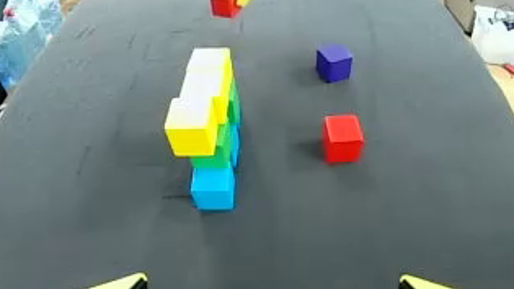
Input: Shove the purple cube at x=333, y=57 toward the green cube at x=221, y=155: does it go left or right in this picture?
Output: left
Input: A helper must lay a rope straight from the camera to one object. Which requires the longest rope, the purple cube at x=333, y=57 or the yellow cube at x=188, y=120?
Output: the purple cube
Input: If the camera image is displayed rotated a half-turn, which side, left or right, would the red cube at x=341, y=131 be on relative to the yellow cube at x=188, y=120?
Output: left
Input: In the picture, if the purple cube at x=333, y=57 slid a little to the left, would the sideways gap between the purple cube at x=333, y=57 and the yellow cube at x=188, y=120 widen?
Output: no
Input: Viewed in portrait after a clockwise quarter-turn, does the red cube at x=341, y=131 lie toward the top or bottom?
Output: bottom
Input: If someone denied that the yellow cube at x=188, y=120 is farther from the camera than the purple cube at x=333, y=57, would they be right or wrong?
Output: right
